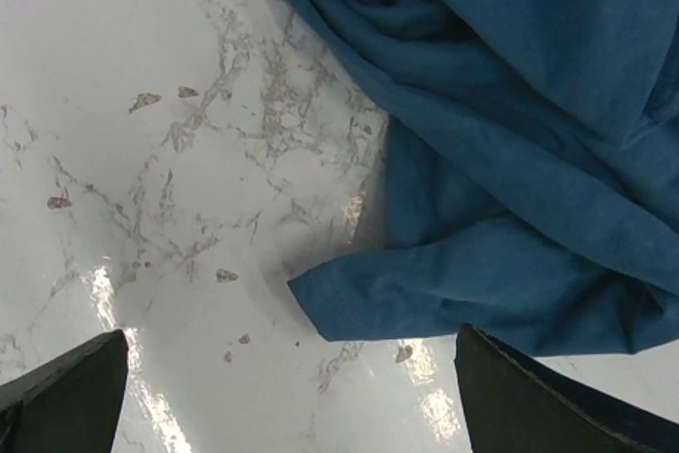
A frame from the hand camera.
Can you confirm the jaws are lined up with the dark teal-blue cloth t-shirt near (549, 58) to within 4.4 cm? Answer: no
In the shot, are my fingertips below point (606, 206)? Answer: Yes.
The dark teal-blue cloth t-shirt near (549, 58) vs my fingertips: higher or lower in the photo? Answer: In the photo, the dark teal-blue cloth t-shirt near (549, 58) appears higher than the fingertips.
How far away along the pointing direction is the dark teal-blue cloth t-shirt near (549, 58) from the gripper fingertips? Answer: It's 114 mm.
